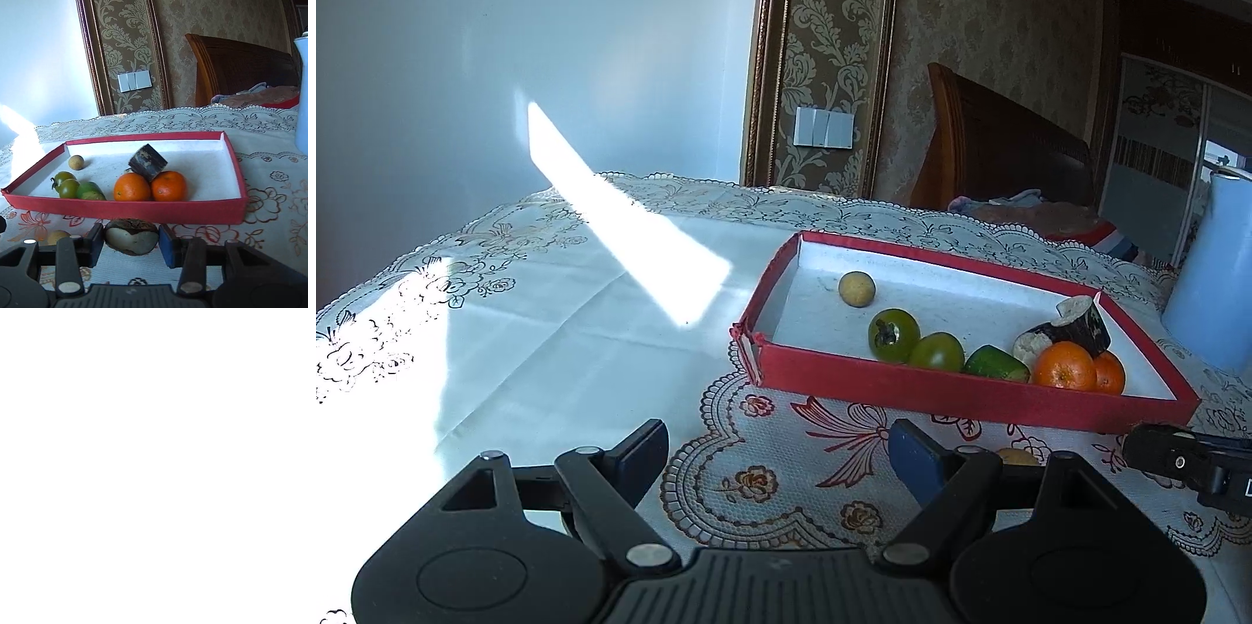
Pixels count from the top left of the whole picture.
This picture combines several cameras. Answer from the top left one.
Question: How far does the camera sit from the wooden headboard at (234, 64) in centimeters? Reply in plain English.
Answer: The wooden headboard at (234, 64) appears at a camera distance of 114.5 centimeters.

Question: the depth at the dark chunk at (148, 162) in centimeters? Reply in plain English.
Answer: In camera coordinates, the dark chunk at (148, 162) has a depth of 22.6 centimeters.

Question: The dark chunk at (148, 162) width in centimeters? Reply in plain English.
Answer: The dark chunk at (148, 162) has a width of 3.4 centimeters.

Question: Is the small tan fruit at (76, 162) or is the red tray at (126, 212) the farther one from the camera? Reply in plain English.
Answer: As for the small tan fruit at (76, 162) and the red tray at (126, 212), the farther away is the small tan fruit.

Question: What is the distance between the dark chunk at (148, 162) and the small tan fruit at (76, 162), measured point to point in centimeters? Reply in plain English.
Answer: As the crow flies, the dark chunk at (148, 162) to the small tan fruit at (76, 162) is 17.2 centimeters.

Question: Straight-line distance, the red tray at (126, 212) to the wooden headboard at (234, 64) in centimeters? Reply in plain English.
Answer: The Euclidean distance from the red tray at (126, 212) to the wooden headboard at (234, 64) measures 142.6 centimeters.

